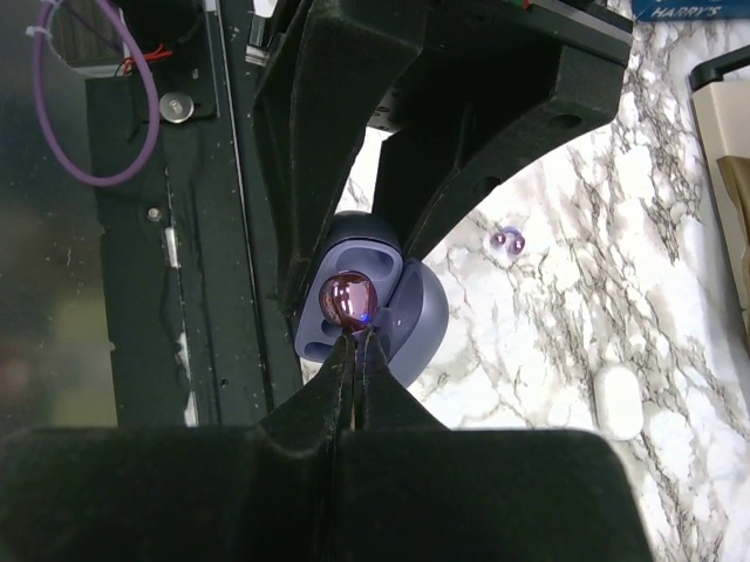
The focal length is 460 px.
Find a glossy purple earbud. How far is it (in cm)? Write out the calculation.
Location: (348, 300)
Endpoints: (322, 286), (374, 313)
Span in pixels = √((374 - 322)² + (313 - 286)²) = 59 px
Physical span ≈ 1.8 cm
Depth = focal length × physical span / span in pixels = 460 × 1.8 / 59 = 14.0 cm
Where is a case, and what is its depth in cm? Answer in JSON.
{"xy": [413, 314], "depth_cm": 14.2}
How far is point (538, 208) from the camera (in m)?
0.449
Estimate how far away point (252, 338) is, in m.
0.404
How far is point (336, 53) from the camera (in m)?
0.090
